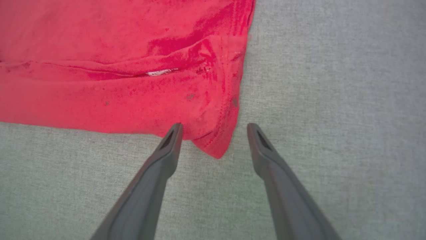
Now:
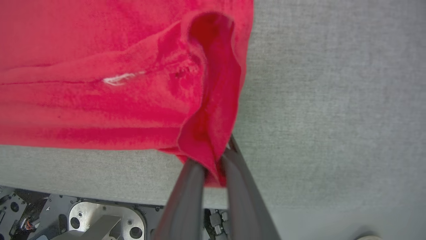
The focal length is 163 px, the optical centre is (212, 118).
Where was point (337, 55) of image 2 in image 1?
[357, 214]
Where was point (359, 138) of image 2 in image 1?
out of view
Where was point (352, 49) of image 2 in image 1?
[369, 210]
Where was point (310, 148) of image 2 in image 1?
out of view
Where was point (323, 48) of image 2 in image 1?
[346, 209]
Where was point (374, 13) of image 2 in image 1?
[385, 181]
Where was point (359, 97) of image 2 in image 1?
out of view
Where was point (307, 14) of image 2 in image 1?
[332, 182]
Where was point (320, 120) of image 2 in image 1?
out of view
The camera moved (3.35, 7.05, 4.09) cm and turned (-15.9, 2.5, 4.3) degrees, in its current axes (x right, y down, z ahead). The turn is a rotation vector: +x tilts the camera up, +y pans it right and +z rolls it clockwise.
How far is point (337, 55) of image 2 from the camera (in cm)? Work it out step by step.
Same point in image 1: (357, 214)
Lens distortion: too large to triangulate
Depth by eye ≈ 10.0 cm
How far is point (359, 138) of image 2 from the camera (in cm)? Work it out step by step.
Same point in image 1: out of view, so can't triangulate
Depth by eye ≈ 10.9 cm
